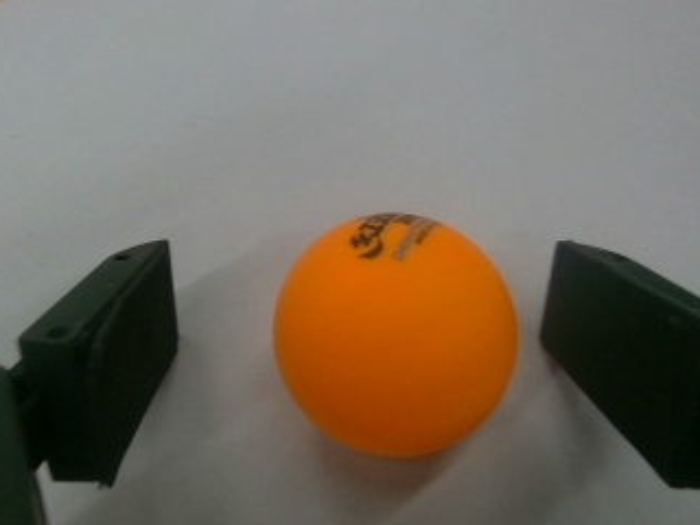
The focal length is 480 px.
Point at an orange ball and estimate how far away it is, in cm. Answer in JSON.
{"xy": [397, 322], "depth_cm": 6.7}
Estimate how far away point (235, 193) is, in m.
0.120
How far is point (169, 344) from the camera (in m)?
0.098
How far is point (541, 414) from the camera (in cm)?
9.5
